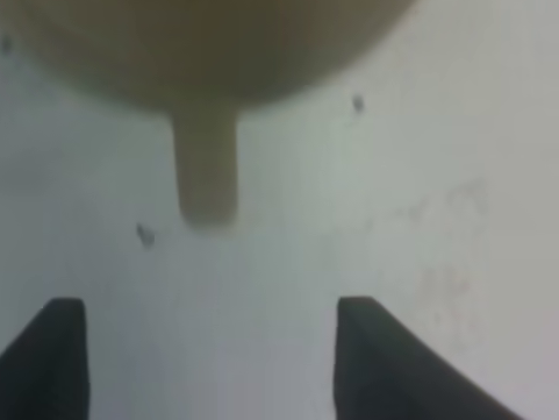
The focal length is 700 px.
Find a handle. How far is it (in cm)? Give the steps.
Position in the image: (203, 128)
Edge pixels: (177, 166), (236, 166)
Span in pixels = 236 − 177 = 59 px
True span ≈ 1.5 cm
Distance = focal length × true span ÷ span in pixels = 700 × 1.5 ÷ 59 = 17.8 cm
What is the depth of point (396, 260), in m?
0.194
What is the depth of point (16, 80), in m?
0.173
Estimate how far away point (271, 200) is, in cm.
18.7
